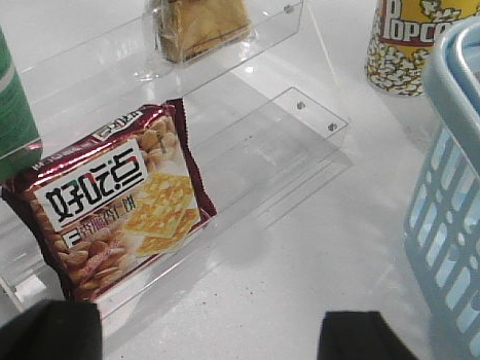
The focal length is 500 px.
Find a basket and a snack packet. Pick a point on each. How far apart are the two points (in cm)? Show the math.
Basket: pixel (476, 216), depth ≈ 32.6 cm
Snack packet: pixel (115, 201), depth ≈ 36.9 cm
Offset in the image plane ≈ 24.1 cm
Depth offset = 36.9 - 32.6 = 4.3 cm
Straight-line distance = sqrt(offset in the image plane^2 + depth offset^2) = sqrt(24.1^2 + 4.3^2) = 24.5 cm
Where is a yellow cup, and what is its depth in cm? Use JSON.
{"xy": [407, 26], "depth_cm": 50.6}
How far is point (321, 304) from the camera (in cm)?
41.9
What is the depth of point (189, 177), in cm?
40.8
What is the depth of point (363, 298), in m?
0.423
